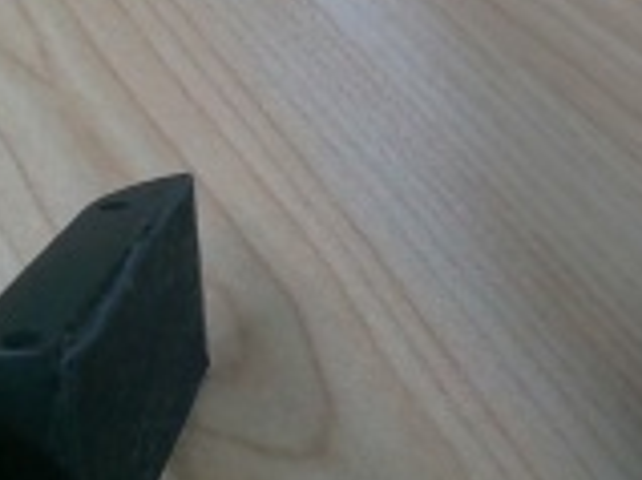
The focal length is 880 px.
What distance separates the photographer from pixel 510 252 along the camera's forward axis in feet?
0.356

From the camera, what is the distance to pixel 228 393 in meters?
0.105

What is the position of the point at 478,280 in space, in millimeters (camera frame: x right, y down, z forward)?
(20, 5, 107)

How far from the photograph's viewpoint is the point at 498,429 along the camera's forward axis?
0.100 m

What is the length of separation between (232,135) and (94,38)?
0.027 m

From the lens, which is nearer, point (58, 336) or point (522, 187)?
point (58, 336)

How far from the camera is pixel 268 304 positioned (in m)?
0.109

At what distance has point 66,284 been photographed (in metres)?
0.072

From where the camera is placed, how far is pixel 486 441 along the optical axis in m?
0.099

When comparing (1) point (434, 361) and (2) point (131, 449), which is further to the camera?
(1) point (434, 361)

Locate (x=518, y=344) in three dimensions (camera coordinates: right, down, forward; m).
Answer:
(0.024, 0.012, 0.103)

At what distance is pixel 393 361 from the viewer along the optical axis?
4.10 inches

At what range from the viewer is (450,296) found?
10.7 centimetres

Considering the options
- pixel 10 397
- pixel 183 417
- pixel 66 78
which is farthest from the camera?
pixel 66 78

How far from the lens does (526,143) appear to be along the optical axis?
115mm

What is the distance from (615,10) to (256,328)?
0.227ft

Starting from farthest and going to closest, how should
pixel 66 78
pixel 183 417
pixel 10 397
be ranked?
pixel 66 78
pixel 183 417
pixel 10 397

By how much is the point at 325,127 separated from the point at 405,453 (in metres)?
0.045

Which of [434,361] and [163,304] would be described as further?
[434,361]

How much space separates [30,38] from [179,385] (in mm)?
65

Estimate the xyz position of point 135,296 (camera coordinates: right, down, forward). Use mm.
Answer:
(-15, 5, 75)

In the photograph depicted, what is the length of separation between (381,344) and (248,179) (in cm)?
2.9
